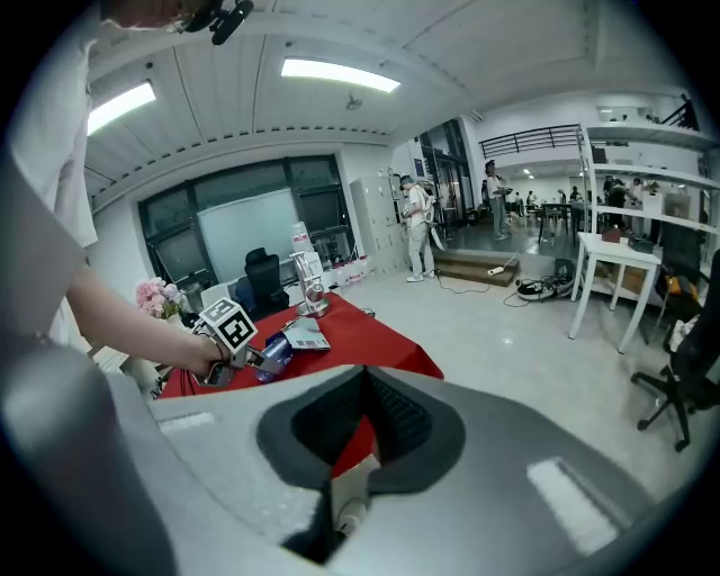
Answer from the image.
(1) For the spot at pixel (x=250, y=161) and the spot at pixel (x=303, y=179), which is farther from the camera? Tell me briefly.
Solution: The spot at pixel (x=303, y=179) is further away.
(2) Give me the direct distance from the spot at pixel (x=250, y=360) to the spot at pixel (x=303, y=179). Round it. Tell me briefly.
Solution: They're about 3.3 m apart.
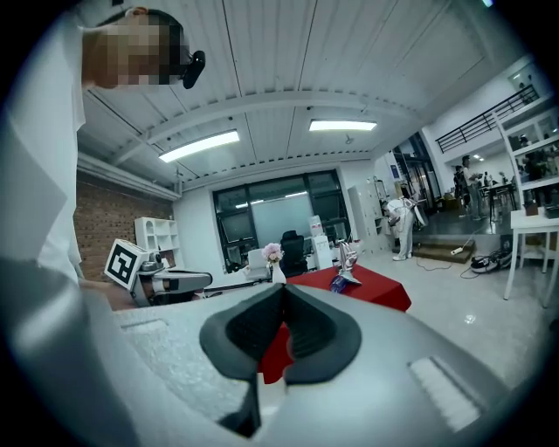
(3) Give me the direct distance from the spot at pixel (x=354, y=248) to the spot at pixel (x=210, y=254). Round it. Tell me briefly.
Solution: They're about 3.5 m apart.
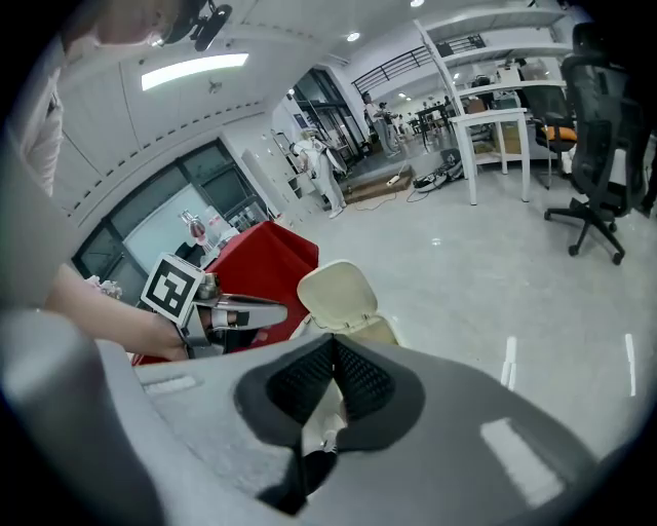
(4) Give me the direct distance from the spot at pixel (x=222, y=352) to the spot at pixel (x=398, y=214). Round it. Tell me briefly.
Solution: They're about 1.8 m apart.
